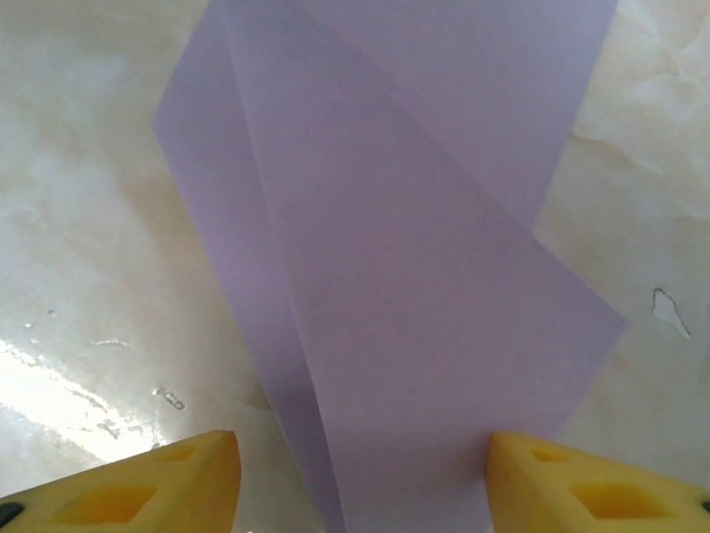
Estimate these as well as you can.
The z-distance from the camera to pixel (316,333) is 11.5 cm.
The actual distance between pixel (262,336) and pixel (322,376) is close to 1.7 cm.
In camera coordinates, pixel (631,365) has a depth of 12.5 cm.
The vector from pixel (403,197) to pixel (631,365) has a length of 7.7 cm.
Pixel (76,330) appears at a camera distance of 11.1 cm.
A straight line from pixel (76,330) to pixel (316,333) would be 5.7 cm long.
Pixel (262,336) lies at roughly 11.5 cm from the camera.
